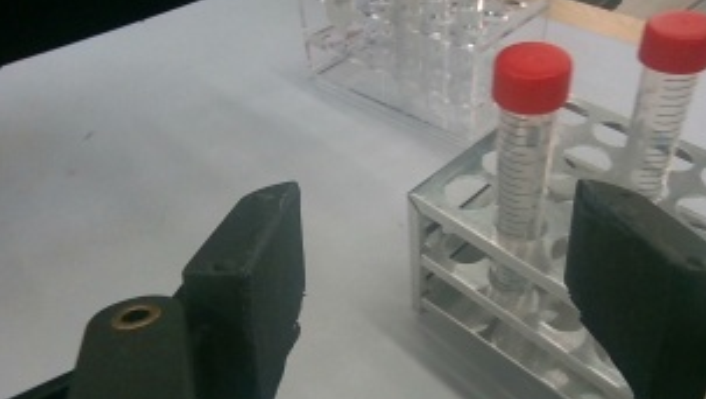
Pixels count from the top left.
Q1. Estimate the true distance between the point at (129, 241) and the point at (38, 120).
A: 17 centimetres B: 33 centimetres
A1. A

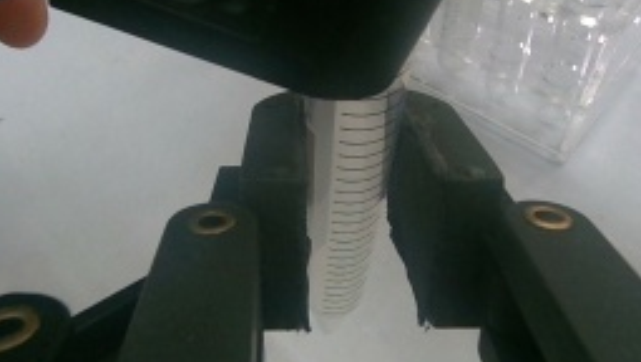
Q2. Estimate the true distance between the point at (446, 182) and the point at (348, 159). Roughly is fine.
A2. 2 centimetres.

